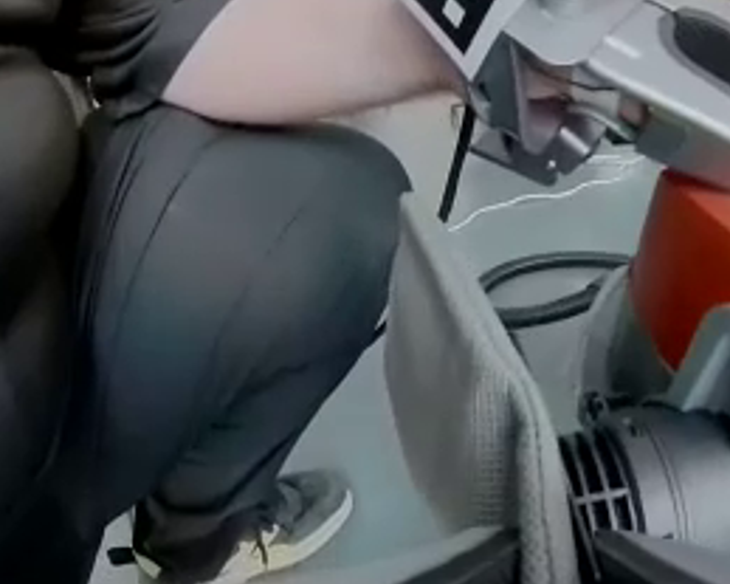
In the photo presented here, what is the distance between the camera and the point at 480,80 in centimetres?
15.8

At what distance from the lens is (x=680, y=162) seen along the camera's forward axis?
0.405 feet

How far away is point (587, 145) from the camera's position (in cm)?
17.6

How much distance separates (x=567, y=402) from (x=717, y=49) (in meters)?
0.563

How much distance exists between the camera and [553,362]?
65.8 centimetres

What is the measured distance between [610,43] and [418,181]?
5.050ft

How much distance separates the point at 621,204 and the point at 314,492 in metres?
1.119

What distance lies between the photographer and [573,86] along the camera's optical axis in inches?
5.42

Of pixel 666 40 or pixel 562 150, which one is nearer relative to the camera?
pixel 666 40

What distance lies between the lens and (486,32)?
5.36 inches

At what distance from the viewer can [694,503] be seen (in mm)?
82

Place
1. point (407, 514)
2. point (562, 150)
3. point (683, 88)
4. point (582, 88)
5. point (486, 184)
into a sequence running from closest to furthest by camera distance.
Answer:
1. point (683, 88)
2. point (582, 88)
3. point (562, 150)
4. point (407, 514)
5. point (486, 184)

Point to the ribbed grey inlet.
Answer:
(672,469)

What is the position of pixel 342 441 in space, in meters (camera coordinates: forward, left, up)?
(0.650, 0.042, -0.219)

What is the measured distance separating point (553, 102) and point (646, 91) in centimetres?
5.0

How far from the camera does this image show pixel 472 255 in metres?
1.031

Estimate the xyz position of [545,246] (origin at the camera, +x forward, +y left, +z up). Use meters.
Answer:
(0.983, -0.427, 0.116)
